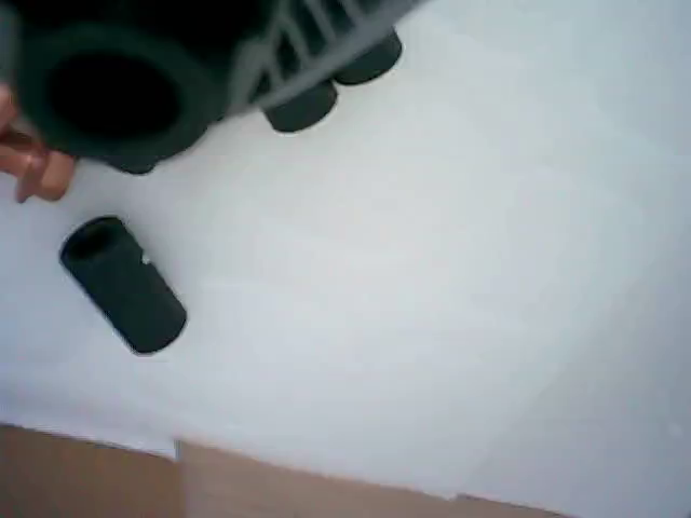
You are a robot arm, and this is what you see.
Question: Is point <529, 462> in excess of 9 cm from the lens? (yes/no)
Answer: Yes

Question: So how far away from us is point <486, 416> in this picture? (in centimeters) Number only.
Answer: 21.5

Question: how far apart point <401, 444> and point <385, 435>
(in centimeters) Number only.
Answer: 0.7

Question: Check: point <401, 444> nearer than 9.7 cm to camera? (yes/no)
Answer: No

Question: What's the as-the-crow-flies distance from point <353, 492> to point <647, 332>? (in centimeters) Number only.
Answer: 14.4

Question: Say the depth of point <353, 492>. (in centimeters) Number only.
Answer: 20.7

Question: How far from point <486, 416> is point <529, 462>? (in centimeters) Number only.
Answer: 2.4

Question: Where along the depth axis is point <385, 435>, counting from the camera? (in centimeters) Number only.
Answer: 21.5

